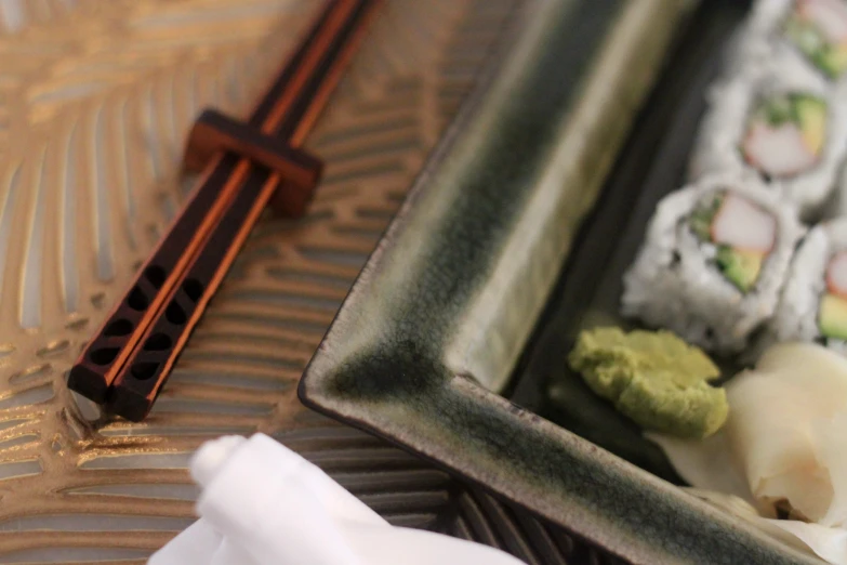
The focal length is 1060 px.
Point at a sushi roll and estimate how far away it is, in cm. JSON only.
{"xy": [713, 262], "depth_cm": 25.2}
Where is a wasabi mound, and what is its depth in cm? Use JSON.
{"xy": [652, 380], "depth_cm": 22.5}
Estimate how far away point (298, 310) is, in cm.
23.7
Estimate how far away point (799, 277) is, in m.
0.25
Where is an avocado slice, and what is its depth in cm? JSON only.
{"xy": [811, 121], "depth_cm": 27.4}
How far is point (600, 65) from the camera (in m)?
0.25
